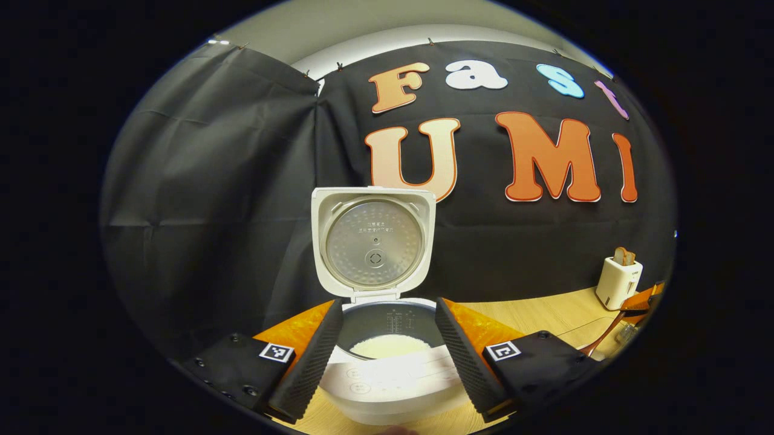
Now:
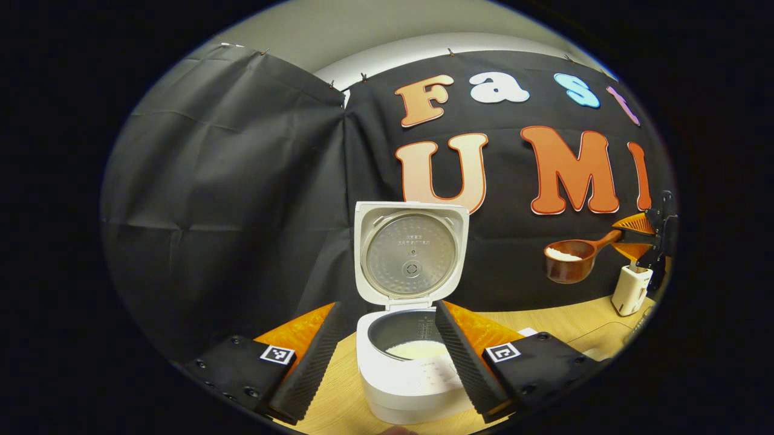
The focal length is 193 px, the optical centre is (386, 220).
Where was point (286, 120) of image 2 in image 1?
[256, 110]
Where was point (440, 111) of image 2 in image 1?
[412, 97]
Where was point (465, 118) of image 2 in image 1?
[438, 104]
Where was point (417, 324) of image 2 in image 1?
[386, 317]
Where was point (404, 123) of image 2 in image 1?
[374, 109]
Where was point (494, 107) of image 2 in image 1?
[469, 94]
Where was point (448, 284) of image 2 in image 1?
[416, 275]
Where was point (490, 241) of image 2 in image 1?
[462, 229]
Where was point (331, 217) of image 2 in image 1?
[299, 207]
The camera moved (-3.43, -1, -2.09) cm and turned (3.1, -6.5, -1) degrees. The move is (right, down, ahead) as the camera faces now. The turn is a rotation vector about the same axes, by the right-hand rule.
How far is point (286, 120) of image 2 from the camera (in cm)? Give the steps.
Same point in image 1: (256, 110)
Lens distortion: too large to triangulate
Depth ≈ 63.1 cm
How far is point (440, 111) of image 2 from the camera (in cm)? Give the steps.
Same point in image 1: (412, 97)
Lens distortion: too large to triangulate
Depth ≈ 61.6 cm
